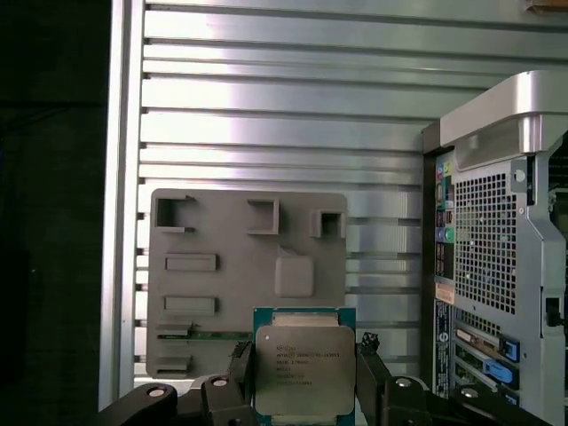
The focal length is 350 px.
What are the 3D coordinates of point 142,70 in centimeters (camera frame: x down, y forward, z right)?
(-16.7, 39.6, -15.9)

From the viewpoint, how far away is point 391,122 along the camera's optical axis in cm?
40.9

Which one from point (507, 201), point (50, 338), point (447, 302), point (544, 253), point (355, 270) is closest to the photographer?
point (544, 253)

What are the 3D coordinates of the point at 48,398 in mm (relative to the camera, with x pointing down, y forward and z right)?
(613, 1176, -794)

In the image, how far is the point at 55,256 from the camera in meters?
1.19

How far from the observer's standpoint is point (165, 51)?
0.40 meters

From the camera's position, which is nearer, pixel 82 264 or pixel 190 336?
pixel 190 336

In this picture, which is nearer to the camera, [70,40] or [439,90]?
[439,90]

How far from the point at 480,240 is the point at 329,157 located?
7.02 inches

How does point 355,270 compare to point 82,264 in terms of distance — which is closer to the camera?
point 355,270

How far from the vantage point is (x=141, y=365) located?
38.8 centimetres

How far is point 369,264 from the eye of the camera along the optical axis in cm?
40.4

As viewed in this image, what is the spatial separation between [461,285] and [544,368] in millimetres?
106

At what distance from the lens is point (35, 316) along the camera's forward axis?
1.18 metres

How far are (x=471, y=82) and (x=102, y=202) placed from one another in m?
1.15

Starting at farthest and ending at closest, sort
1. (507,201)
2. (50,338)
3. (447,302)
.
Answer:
(50,338) → (447,302) → (507,201)

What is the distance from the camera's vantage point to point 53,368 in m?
1.18

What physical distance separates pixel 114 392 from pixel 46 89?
1201mm

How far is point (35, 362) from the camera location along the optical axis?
3.863ft

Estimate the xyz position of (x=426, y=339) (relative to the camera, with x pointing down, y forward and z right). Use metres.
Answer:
(0.136, 0.392, 0.161)

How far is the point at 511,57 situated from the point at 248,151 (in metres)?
0.34

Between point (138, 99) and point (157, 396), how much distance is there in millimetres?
367

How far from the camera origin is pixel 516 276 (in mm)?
263
